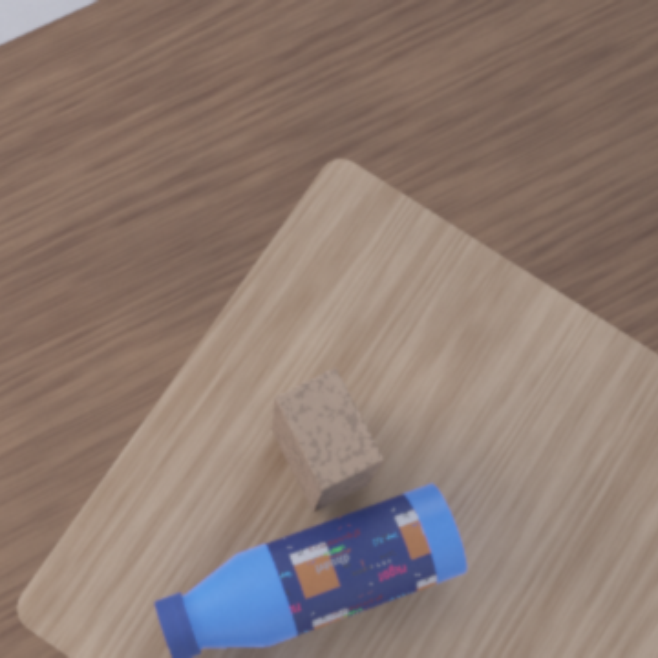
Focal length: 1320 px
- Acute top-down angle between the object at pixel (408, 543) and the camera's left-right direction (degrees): 20
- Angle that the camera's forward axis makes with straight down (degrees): 15
